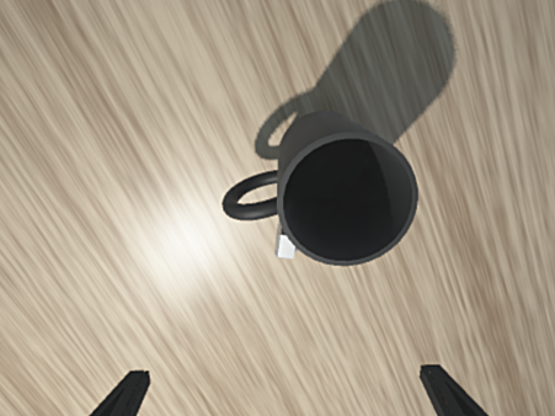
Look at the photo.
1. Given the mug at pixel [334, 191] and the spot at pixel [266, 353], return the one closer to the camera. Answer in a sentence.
Of the mug at pixel [334, 191] and the spot at pixel [266, 353], nearest the camera position is the mug at pixel [334, 191].
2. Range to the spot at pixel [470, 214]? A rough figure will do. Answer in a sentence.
The camera sees the spot at pixel [470, 214] at a depth of 12 inches.
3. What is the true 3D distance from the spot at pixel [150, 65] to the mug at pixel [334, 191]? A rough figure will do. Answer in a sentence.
The Euclidean distance from the spot at pixel [150, 65] to the mug at pixel [334, 191] measures 6 inches.
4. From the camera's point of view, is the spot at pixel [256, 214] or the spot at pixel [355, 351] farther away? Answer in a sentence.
Given the spot at pixel [355, 351] and the spot at pixel [256, 214], the farther one from the lens is the spot at pixel [355, 351].
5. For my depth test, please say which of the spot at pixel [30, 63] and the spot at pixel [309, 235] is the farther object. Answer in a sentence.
Comparing the spot at pixel [309, 235] and the spot at pixel [30, 63], the more distant object is the spot at pixel [30, 63].
